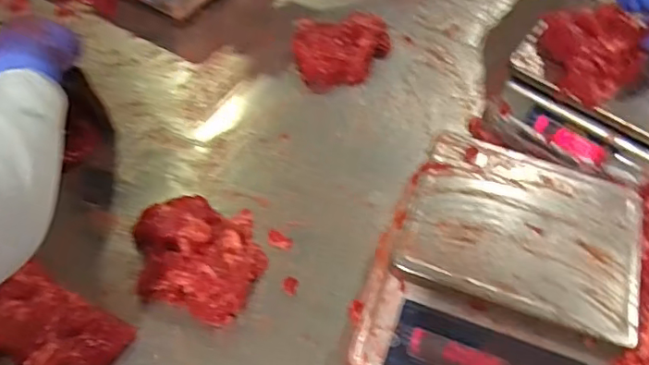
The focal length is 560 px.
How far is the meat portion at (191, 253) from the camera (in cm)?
61.6
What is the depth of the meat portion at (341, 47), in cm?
82.7
